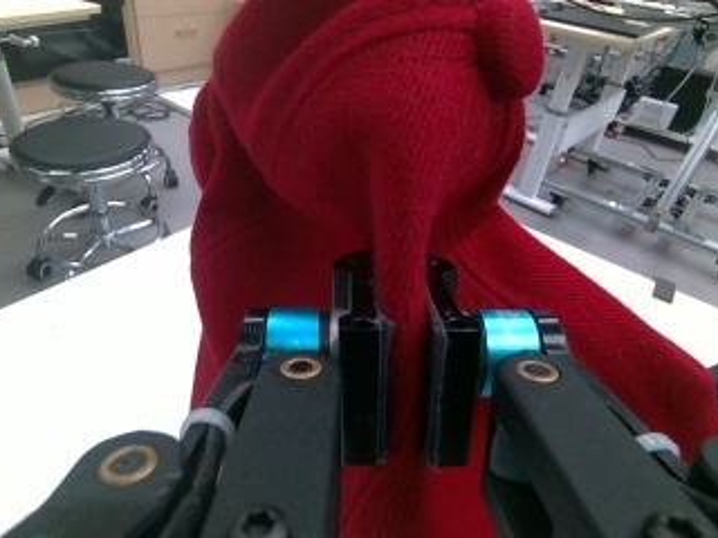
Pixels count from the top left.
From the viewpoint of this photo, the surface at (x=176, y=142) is 2.20 m away.
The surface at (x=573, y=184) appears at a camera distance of 2.24 m.
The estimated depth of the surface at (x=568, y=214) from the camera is 2.03 m.
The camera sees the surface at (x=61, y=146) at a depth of 1.13 m.
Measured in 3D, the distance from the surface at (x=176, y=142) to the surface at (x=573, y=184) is 1.82 m.
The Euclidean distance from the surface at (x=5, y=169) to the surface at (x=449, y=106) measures 2.27 m.
